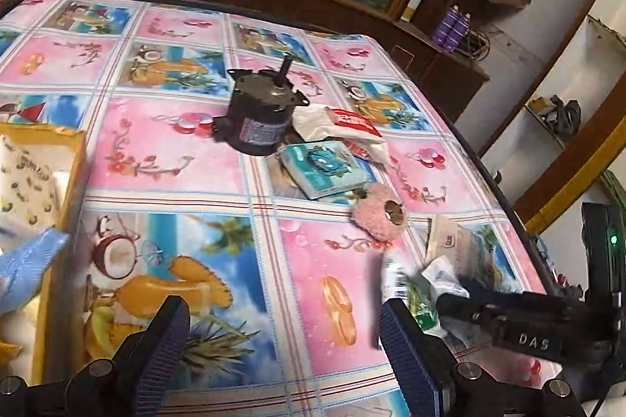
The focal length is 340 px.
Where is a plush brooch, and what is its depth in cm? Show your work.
Position in the image: (378, 211)
Edges: (361, 197), (403, 231)
Apparent size = √((403 - 361)² + (231 - 197)²) = 54 px
Real size ≈ 4.7 cm
Distance = focal length × real size / apparent size = 340 × 4.7 / 54 = 29.6 cm
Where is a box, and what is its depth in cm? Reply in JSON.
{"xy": [66, 214], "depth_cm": 15.5}
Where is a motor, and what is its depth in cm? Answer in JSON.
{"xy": [258, 113], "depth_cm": 26.1}
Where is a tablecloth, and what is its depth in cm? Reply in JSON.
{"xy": [189, 148], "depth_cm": 27.4}
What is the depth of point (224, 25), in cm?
48.2
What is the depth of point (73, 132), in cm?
18.8
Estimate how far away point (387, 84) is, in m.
0.498
